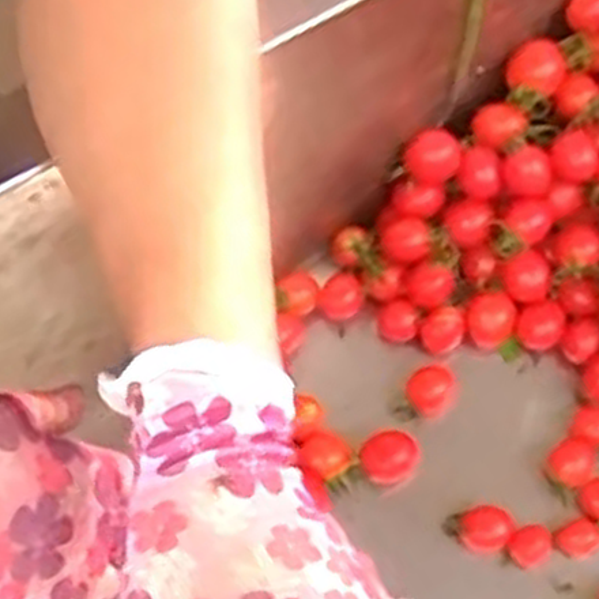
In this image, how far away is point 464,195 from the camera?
599mm

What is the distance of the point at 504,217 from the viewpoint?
594 mm

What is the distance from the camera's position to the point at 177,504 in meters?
0.33

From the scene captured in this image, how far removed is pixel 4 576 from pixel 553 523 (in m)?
0.33

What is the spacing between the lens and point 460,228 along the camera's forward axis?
0.60 metres

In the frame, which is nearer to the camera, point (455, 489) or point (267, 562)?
point (267, 562)

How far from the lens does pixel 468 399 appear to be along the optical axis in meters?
0.61

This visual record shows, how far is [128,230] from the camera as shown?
1.215ft

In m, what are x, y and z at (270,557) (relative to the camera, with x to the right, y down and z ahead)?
(-0.009, 0.081, 0.321)

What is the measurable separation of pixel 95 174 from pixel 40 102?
46 mm

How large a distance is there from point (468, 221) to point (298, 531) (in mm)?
306

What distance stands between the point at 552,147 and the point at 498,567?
23.1 cm

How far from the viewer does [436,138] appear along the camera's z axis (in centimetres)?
58.7

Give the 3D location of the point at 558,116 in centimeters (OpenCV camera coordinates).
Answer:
(14.0, -9.7, 59.0)

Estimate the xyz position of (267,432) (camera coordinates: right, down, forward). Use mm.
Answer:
(-11, 46, 357)

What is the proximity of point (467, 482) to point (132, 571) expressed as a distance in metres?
0.31

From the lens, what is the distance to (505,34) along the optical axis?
58.5 centimetres

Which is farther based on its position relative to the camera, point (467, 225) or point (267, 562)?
point (467, 225)

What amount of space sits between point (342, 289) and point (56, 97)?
26.4cm

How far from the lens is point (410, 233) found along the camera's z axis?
602 millimetres
